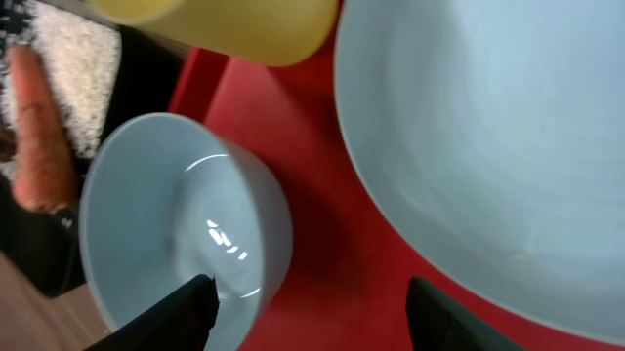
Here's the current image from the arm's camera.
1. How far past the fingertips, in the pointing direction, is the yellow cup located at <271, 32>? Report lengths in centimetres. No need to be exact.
6
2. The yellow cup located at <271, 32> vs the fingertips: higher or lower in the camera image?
higher
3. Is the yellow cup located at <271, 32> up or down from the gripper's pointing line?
up
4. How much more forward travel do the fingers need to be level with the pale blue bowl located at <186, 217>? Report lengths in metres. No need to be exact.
0.10
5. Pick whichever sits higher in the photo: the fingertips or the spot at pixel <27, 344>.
the fingertips
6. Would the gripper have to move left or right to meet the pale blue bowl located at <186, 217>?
left
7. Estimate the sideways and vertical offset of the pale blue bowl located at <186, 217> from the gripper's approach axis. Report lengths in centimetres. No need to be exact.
left 8, down 4
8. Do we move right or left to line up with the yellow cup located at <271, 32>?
left
